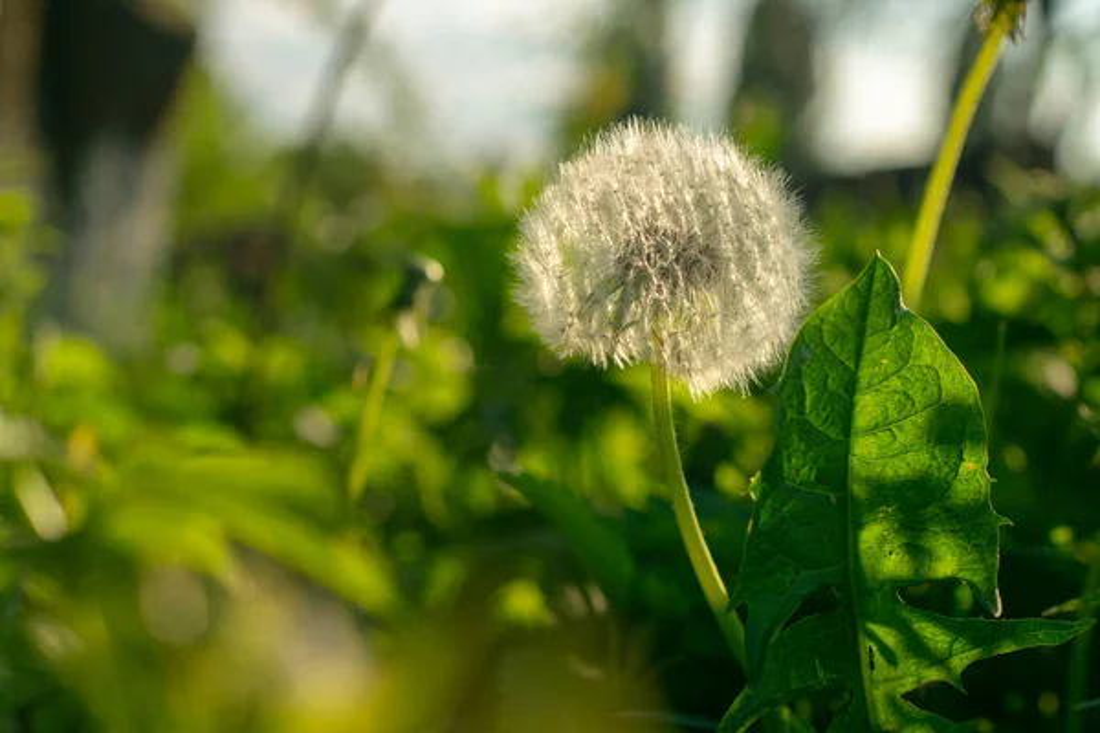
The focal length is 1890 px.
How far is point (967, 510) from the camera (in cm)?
28.3
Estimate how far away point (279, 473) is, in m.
0.38
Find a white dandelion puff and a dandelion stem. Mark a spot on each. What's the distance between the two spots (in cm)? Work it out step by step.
White dandelion puff: pixel (668, 257), depth ≈ 28.4 cm
Dandelion stem: pixel (692, 521), depth ≈ 27.4 cm
Gap in the image plane ≈ 3.9 cm
Depth gap = 28.4 - 27.4 = 1.0 cm
Distance = sqrt(gap in the image plane^2 + depth gap^2) = sqrt(3.9^2 + 1.0^2) = 4.0 cm
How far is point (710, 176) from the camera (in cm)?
28.8
